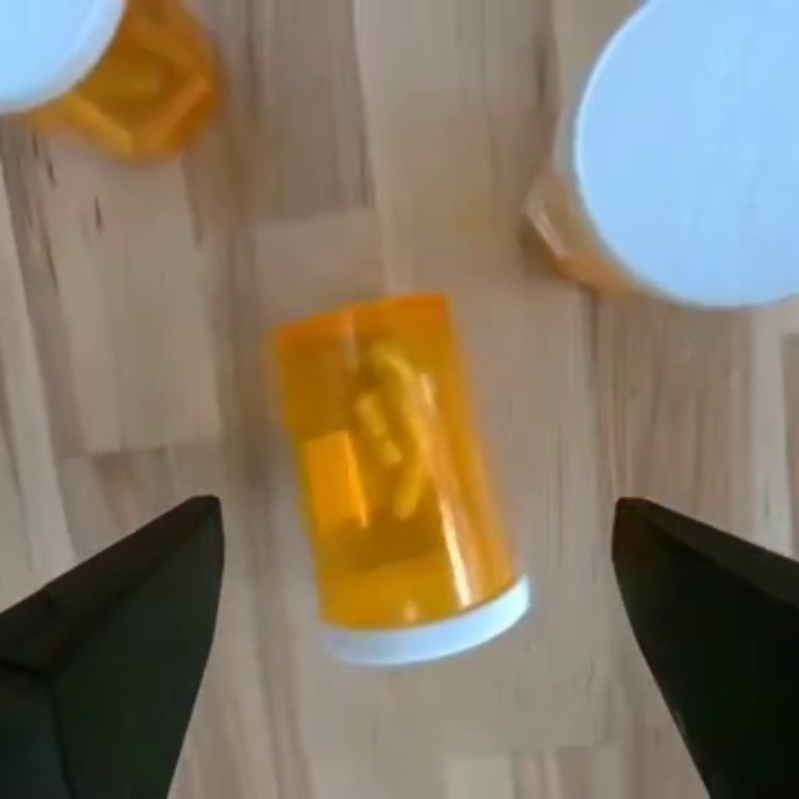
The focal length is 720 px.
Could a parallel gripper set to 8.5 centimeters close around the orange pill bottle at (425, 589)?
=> Yes
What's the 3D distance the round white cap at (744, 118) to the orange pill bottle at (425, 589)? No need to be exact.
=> Roughly 9 centimeters.
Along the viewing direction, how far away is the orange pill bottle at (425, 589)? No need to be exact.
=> 13 centimeters.
